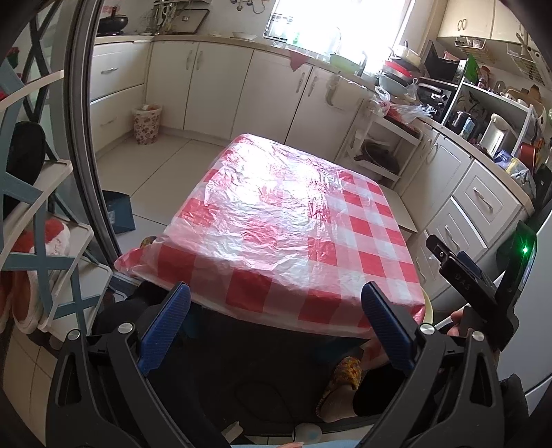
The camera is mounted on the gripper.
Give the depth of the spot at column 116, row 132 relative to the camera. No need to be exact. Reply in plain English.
That's 101 centimeters.
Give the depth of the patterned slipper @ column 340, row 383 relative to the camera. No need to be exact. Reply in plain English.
That's 49 centimeters.
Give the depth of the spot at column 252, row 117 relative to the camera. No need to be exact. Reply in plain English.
That's 126 centimeters.
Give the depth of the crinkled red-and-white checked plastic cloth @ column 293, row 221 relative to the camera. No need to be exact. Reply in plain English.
That's 40 centimeters.
